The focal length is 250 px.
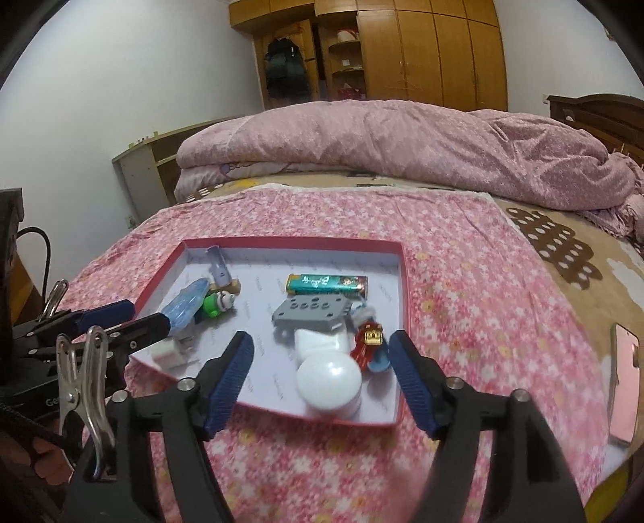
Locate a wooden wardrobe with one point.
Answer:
[423,52]

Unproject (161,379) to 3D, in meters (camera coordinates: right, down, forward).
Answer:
(-0.158, 0.106, 0.188)

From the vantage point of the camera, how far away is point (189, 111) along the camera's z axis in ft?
5.161

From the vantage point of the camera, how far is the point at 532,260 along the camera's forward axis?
0.811 ft

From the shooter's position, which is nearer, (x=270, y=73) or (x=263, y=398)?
(x=263, y=398)

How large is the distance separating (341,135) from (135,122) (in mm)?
1547

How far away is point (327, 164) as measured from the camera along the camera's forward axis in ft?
2.080

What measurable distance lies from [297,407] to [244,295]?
13.2 cm

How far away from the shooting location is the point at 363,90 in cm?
232.0

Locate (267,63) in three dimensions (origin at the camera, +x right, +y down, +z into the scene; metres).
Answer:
(-0.685, -2.561, 2.213)

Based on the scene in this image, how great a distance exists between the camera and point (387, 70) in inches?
73.02

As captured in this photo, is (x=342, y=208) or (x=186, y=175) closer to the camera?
(x=342, y=208)

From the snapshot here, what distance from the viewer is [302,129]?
0.623m

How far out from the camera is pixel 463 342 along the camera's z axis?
172 mm

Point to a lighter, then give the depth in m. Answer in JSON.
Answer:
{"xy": [327, 284], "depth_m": 0.235}

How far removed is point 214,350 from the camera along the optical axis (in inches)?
8.18

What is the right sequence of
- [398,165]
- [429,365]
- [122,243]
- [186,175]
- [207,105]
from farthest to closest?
[207,105] > [186,175] > [398,165] > [122,243] > [429,365]

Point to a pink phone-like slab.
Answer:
[624, 382]

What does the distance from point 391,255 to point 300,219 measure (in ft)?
0.621

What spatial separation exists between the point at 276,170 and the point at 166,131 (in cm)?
148.7

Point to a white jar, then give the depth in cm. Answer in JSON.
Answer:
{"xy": [328, 380], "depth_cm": 13.7}

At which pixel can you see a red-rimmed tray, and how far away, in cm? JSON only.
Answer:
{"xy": [290, 241], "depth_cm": 26.9}
